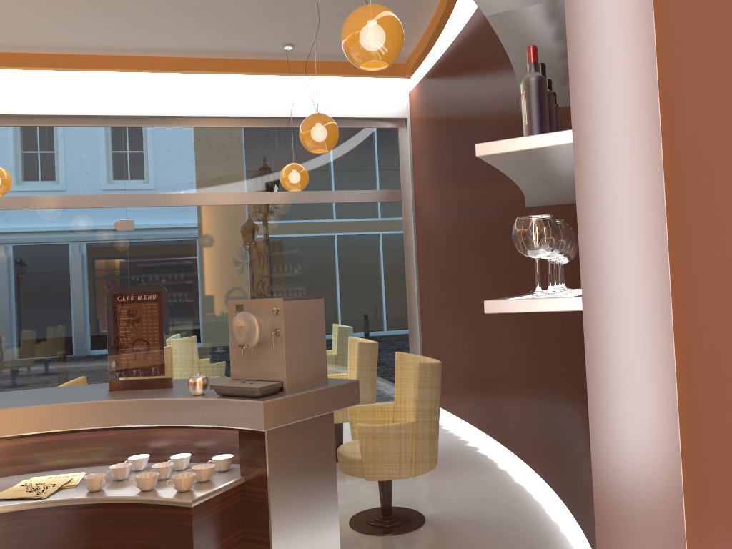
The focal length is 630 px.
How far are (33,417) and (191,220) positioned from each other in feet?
16.7

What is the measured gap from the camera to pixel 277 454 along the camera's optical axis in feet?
7.29

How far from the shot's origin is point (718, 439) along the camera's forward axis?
6.04 feet

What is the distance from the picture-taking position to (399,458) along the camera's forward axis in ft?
12.0

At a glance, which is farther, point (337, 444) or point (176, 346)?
point (176, 346)

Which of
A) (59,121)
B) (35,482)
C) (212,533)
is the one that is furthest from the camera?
(59,121)

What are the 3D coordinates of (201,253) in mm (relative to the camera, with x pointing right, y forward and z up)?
(-1861, 7189, 239)

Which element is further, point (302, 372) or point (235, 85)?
point (235, 85)

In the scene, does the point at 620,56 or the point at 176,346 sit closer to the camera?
the point at 620,56

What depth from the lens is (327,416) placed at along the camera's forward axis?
2.48 m

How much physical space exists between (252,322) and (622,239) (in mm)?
1267

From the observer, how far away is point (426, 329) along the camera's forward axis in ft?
24.3

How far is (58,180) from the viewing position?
6.90 metres

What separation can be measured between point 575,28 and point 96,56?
20.2ft

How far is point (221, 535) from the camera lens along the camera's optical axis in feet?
6.98

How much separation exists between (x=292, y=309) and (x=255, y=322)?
143 millimetres

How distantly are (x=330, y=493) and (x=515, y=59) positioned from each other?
176 centimetres

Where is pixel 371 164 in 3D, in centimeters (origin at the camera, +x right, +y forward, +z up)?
(6, 764, 132)

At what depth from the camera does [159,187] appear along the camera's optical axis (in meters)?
7.11

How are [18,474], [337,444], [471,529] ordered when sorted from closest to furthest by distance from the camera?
1. [18,474]
2. [471,529]
3. [337,444]

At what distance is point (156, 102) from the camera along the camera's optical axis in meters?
7.05

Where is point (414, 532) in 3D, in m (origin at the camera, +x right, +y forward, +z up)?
(0.29, 3.76, -1.53)

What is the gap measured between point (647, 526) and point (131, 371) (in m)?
1.94
